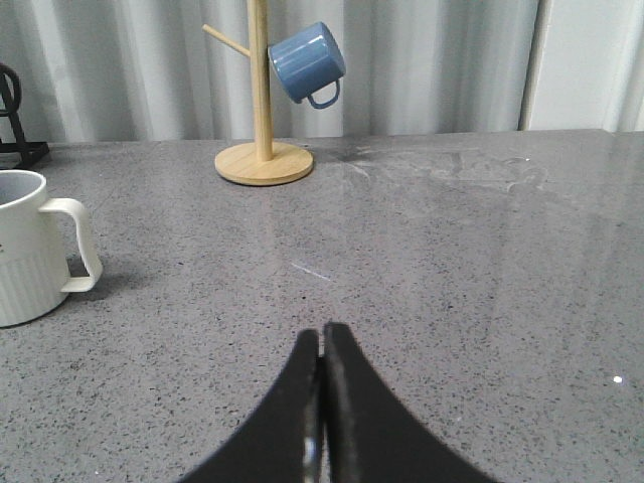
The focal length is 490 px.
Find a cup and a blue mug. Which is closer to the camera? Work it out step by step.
Cup: at (36, 282), depth ≈ 36.6 cm
Blue mug: at (307, 60), depth ≈ 54.0 cm
Depths: 36.6 < 54.0
Answer: cup
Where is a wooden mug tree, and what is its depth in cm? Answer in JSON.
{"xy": [265, 161], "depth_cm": 63.2}
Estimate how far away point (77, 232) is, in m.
0.369
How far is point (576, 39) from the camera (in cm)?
69.7
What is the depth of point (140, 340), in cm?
35.4
